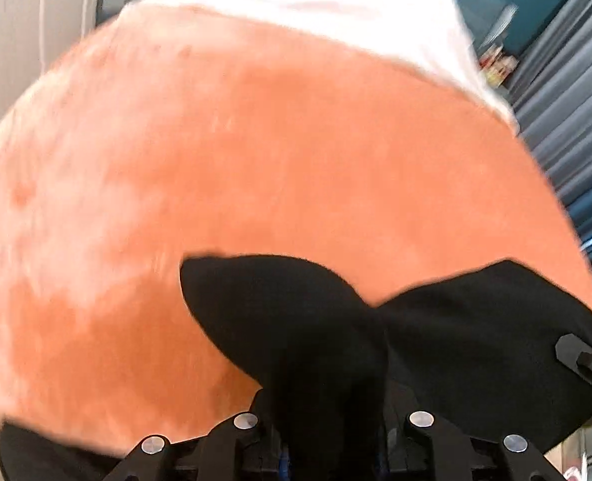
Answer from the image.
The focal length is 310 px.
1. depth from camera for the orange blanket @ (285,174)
That's 0.489 m.
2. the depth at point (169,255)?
It's roughly 0.357 m from the lens.
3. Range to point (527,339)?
Somewhere near 0.141 m.
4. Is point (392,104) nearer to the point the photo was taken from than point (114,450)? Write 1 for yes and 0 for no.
0
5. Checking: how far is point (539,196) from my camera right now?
0.900 m or so.
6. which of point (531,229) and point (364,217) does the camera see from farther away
Looks like point (531,229).
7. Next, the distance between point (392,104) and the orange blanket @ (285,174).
Approximately 0.492 m.
